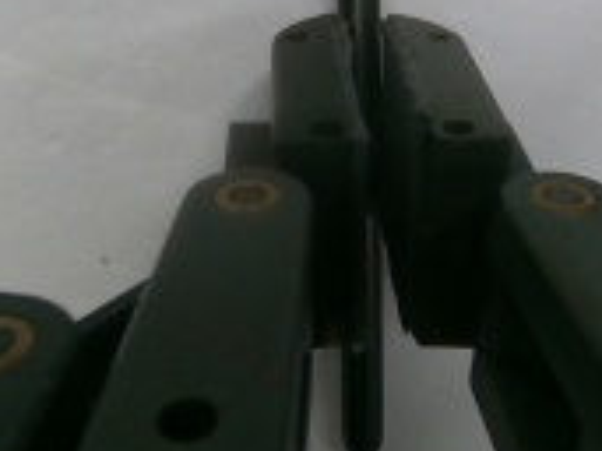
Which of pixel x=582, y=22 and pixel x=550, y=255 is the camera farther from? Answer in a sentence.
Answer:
Of the pair pixel x=582, y=22 and pixel x=550, y=255, the one farther out is pixel x=582, y=22.
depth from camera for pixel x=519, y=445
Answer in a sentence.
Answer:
Pixel x=519, y=445 has a depth from the camera of 7.8 cm.
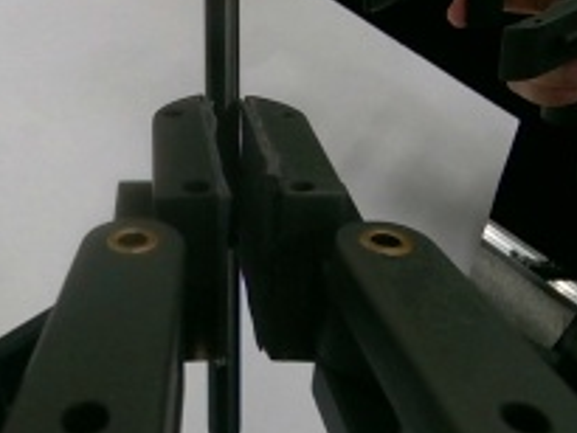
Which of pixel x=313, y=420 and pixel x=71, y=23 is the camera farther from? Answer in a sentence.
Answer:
Of the pair pixel x=313, y=420 and pixel x=71, y=23, the one farther out is pixel x=71, y=23.
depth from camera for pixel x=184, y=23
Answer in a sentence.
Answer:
Pixel x=184, y=23 has a depth from the camera of 41.8 cm.
